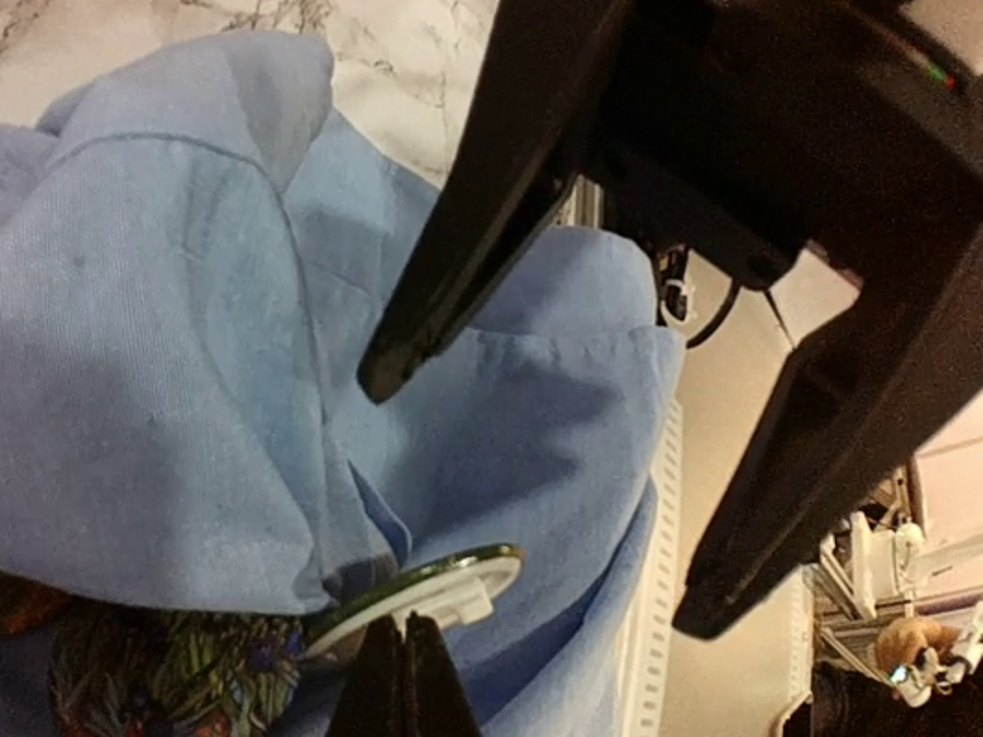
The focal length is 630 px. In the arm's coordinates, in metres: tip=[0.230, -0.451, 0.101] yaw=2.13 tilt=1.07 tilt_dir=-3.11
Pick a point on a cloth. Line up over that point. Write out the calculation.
Cloth: pixel (95, 319)
Going straight down, the gripper lands at: (401, 646)
Offset right in the image ≈ -0.057 m
Offset up in the image ≈ 0.037 m
Image right, in the arm's axes = (cos(yaw), sin(yaw)) = (cos(2.13), sin(2.13)) = (-0.531, 0.848)
Image up, in the arm's axes = (-sin(yaw), cos(yaw)) = (-0.848, -0.531)
Move = offset right × image right + offset up × image up = -0.057 × (-0.531, 0.848) + 0.037 × (-0.848, -0.531) = (-0.001, -0.068) m
Goal = tip + move = (0.230, -0.451) + (-0.001, -0.068) = (0.229, -0.519) m
Distance to move = √((-0.001)² + (-0.068)²) = 0.068 m
Lined up before moving (within 0.02 m)? 0.068 ≥ 0.02, so no
